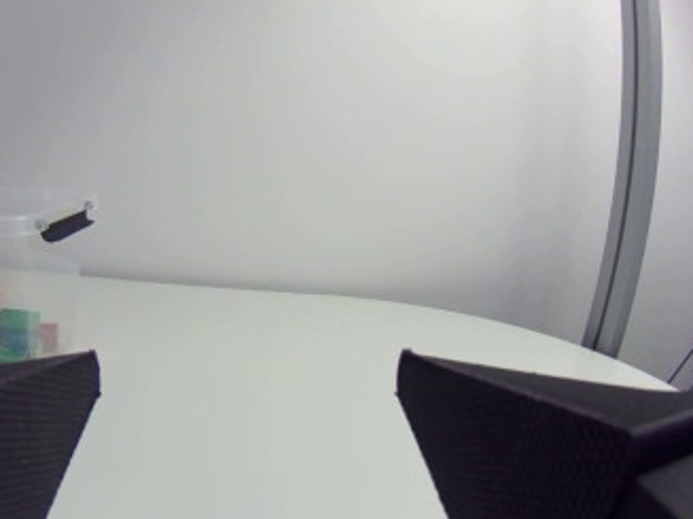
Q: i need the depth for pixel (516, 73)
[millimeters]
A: 797 millimeters.
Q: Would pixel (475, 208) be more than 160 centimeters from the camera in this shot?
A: No.
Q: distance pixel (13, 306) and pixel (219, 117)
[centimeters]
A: 47.8 centimeters.
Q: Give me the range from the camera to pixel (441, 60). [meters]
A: 0.769 meters.
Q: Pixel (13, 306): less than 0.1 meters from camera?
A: No.
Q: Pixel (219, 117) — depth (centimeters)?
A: 72.9 centimeters.
